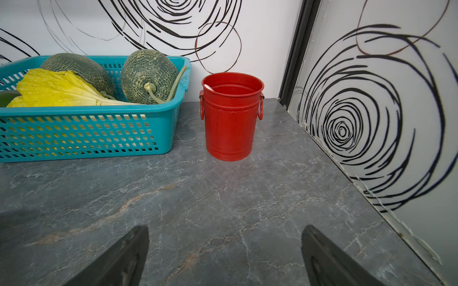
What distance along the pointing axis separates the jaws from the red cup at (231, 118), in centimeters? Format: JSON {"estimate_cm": 16.4}
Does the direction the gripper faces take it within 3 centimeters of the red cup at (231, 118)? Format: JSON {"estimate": true}
